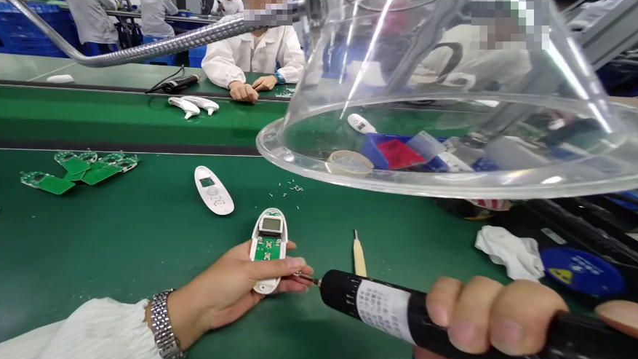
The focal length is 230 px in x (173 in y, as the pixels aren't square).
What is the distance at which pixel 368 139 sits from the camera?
46.0 cm

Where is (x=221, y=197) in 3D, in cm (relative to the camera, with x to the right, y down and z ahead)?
(-14.8, 3.9, 33.6)

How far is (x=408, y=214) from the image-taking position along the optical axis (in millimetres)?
444

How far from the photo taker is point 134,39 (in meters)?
2.411

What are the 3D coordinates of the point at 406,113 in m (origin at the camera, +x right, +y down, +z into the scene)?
(0.287, -0.306, 0.862)

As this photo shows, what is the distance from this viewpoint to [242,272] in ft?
0.710

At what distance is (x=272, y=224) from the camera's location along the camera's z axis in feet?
0.941

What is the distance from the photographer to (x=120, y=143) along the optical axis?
34.1 centimetres

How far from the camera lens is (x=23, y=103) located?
1.032 ft

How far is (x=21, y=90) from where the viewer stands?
0.328 m

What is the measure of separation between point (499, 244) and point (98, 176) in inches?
23.28

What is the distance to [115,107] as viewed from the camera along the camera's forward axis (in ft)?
1.421

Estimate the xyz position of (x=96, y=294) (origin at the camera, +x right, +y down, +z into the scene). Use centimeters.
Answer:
(-22.7, 16.2, 21.0)

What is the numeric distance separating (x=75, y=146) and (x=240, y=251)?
1.262 feet
